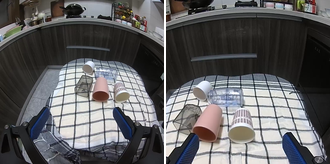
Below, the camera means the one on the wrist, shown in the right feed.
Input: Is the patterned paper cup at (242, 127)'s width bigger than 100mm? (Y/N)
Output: N
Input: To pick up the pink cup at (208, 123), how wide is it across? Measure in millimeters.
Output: approx. 68mm
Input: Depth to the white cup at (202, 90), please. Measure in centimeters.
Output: approx. 46.5cm
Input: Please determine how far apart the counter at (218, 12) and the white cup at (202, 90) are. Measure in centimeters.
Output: approx. 67.2cm
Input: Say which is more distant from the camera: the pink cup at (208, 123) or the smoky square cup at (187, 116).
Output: the smoky square cup
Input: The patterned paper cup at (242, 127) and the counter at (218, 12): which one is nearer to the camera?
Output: the patterned paper cup
